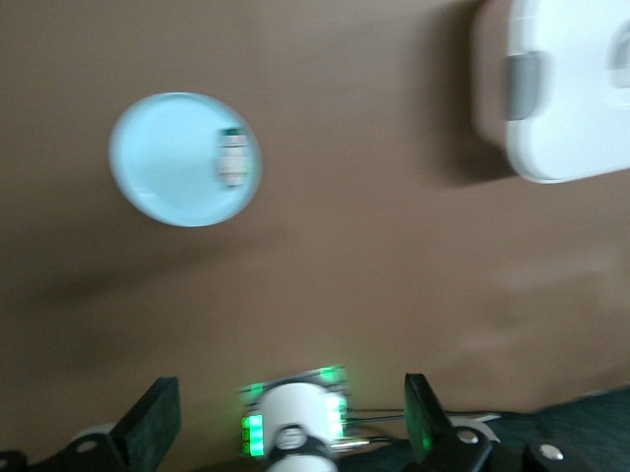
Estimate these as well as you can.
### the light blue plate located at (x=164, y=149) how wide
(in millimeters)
202 mm

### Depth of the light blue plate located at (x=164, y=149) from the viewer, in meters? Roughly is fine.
0.52 m

